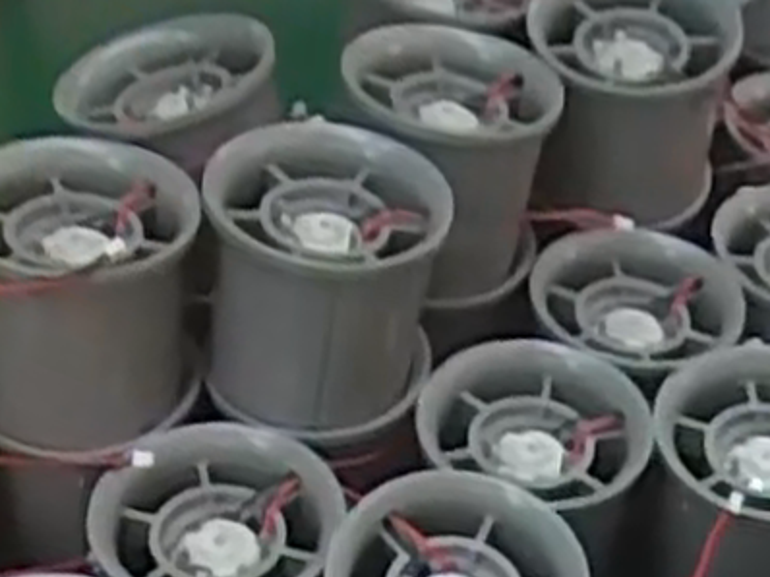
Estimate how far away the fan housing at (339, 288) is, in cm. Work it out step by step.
Endpoints: (318, 117), (318, 431)
True size ≈ 7.5 cm
Size in pixels = 431 − 117 = 314 px
Focal length ≈ 1510 px
Depth = focal length × true size ÷ size in pixels = 1510 × 7.5 ÷ 314 = 36.1 cm
